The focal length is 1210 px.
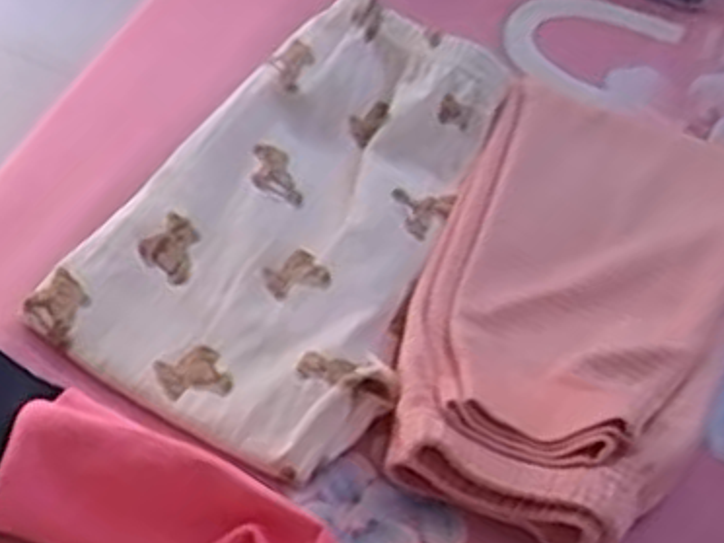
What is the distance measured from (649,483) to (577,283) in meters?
0.115

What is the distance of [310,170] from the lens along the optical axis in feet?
1.940

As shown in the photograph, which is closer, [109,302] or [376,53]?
[109,302]

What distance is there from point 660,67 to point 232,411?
1.174 feet

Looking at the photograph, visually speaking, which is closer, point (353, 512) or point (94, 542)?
point (94, 542)

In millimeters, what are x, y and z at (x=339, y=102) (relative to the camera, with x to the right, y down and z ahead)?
(-12, -87, 626)

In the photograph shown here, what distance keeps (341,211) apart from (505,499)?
163mm

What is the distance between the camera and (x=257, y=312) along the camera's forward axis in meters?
0.539

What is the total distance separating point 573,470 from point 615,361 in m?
0.069

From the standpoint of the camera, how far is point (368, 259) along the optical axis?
0.564 metres

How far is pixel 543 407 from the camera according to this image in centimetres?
50.6

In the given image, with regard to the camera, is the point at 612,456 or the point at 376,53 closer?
the point at 612,456

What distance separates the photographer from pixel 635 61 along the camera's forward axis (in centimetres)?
72.9

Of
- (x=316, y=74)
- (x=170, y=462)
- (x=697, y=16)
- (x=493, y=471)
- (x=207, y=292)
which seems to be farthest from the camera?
(x=697, y=16)

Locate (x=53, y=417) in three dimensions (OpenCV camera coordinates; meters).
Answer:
(-0.116, 0.055, 0.448)

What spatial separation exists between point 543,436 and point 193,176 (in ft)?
0.675

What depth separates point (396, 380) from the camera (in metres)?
0.515

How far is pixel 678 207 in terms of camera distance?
2.022ft

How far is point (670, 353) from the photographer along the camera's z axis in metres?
0.549

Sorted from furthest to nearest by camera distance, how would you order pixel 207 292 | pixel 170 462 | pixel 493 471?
pixel 207 292, pixel 493 471, pixel 170 462

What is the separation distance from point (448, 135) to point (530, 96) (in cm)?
6.0

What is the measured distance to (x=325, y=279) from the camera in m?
0.551

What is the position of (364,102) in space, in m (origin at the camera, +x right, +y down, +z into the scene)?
(0.001, -0.087, 0.630)
